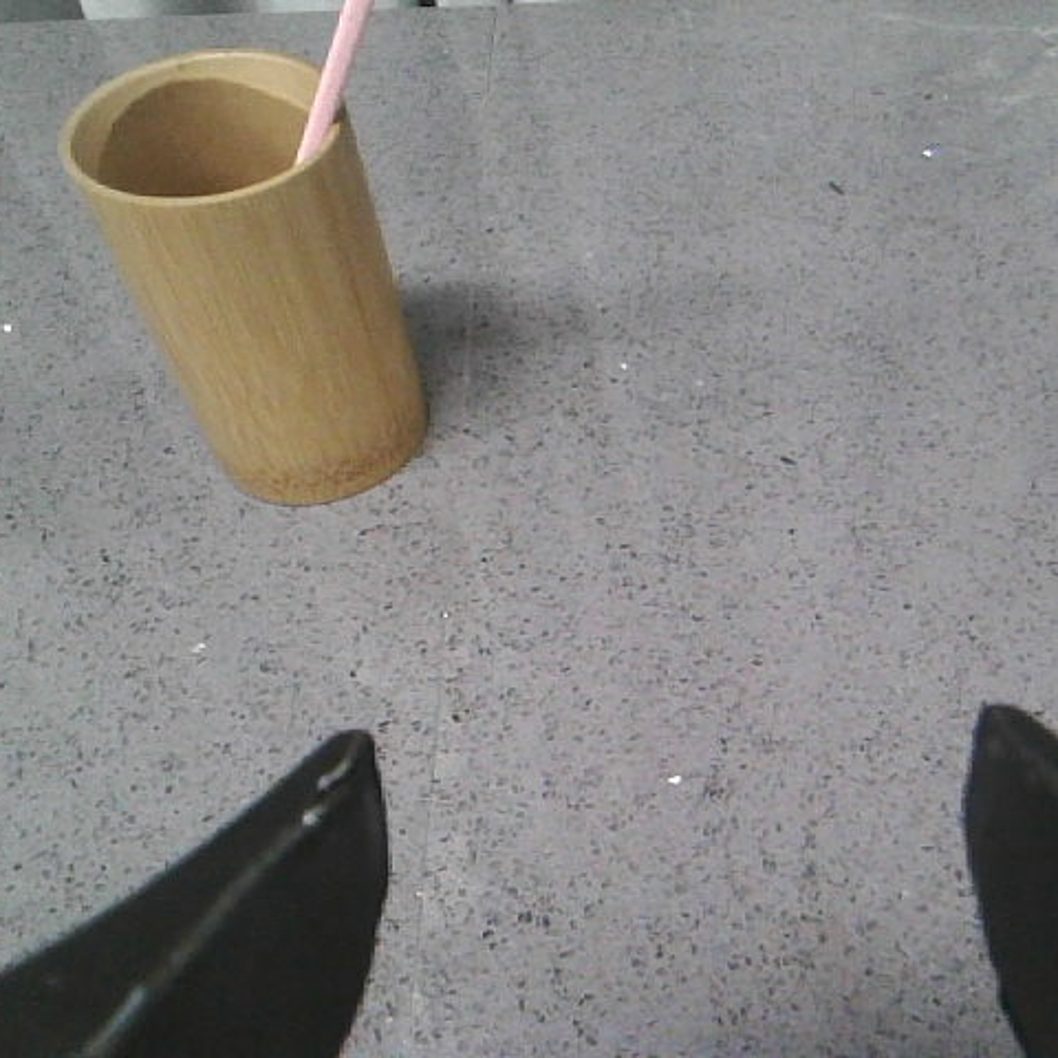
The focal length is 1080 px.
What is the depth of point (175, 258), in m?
0.301
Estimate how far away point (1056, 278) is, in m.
0.469
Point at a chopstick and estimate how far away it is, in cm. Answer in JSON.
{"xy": [336, 78], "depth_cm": 30.2}
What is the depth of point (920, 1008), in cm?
28.4
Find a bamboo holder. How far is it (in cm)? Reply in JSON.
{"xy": [256, 287], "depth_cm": 31.1}
